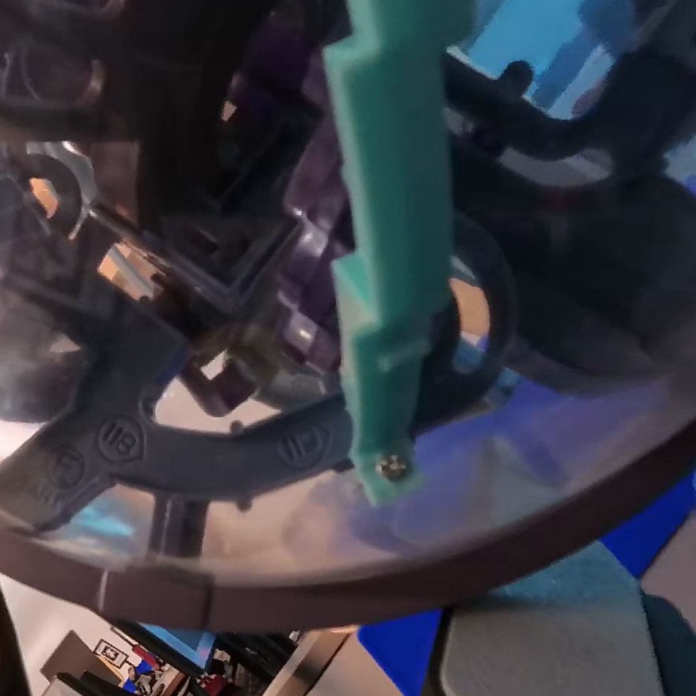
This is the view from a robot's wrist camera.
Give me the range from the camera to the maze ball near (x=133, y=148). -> 0.061m
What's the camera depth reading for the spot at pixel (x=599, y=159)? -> 0.070m
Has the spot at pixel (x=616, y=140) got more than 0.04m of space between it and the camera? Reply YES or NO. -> YES
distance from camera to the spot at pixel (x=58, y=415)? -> 0.066m
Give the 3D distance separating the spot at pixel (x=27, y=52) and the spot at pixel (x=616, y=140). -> 0.057m
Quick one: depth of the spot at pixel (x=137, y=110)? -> 0.060m
